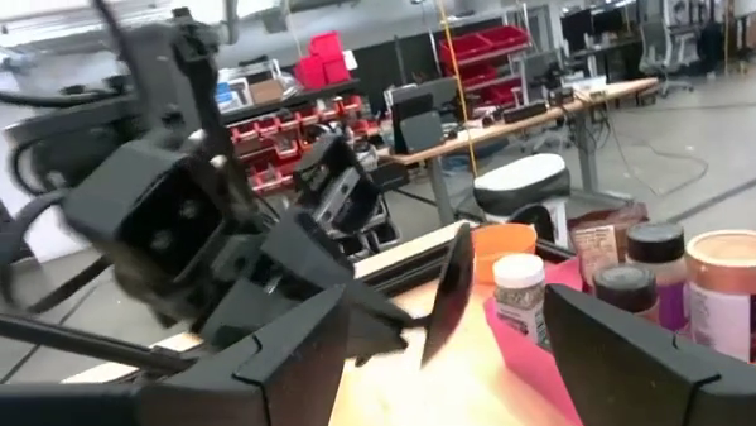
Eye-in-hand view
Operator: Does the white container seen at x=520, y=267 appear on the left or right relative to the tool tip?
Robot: Right.
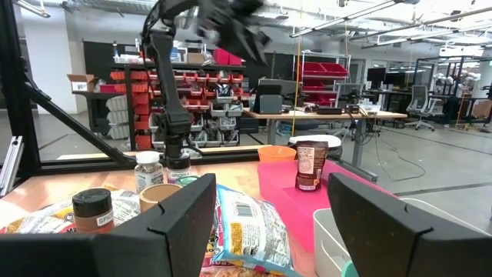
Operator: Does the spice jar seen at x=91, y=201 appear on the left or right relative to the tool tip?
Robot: Left.
